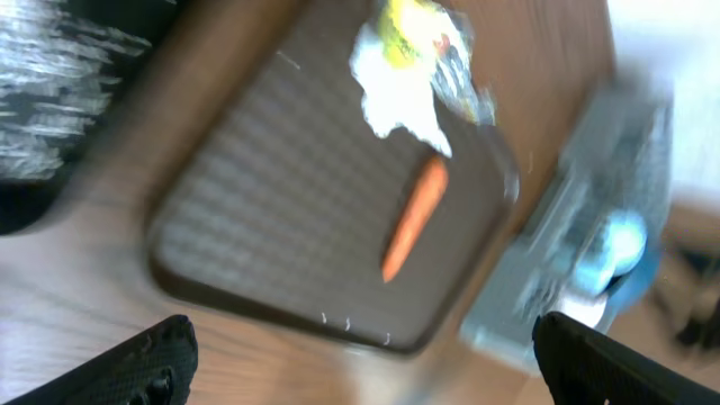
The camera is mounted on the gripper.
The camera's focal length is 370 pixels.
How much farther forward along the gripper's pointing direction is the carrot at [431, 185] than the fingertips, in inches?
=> 10.6 inches from the fingertips.
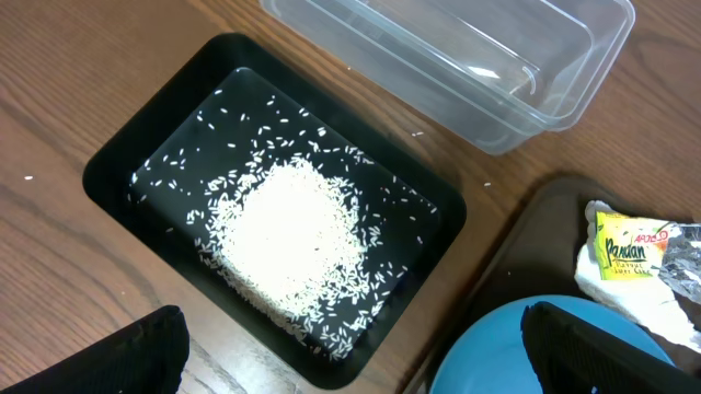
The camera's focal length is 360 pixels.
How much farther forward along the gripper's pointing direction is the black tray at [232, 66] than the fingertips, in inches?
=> 11.5 inches from the fingertips.
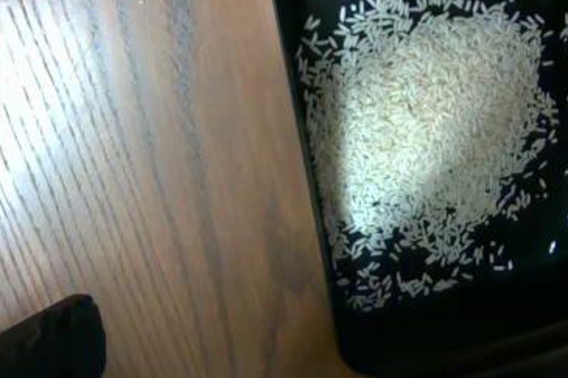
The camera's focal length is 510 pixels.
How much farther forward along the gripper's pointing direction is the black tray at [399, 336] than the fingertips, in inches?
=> 5.3 inches from the fingertips.
